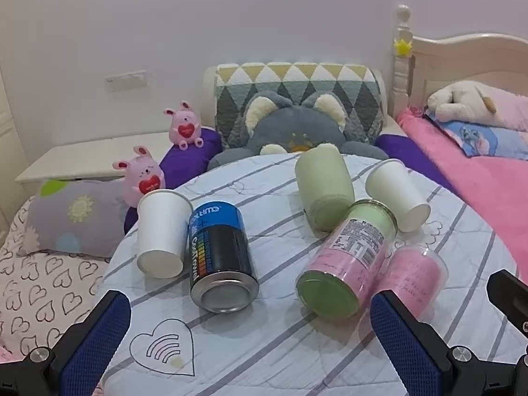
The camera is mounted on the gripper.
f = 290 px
From the camera's point of view, is the heart-print sheet near <20, 303> or the pink cup near <415, 274> farther away?
A. the heart-print sheet
B. the pink cup
=> A
So how far is the pink cup near <415, 274> from the grey cat plush near <279, 125>?
A. 10 inches
B. 18 inches
C. 32 inches
D. 56 inches
=> C
Can you tell how far the grey cat plush is from the camera?
A. 63 inches
B. 38 inches
=> B
I'd like to know the width of the white paper cup near <164, 212>.
A. 8 inches
B. 1 inch
C. 2 inches
D. 4 inches
=> C
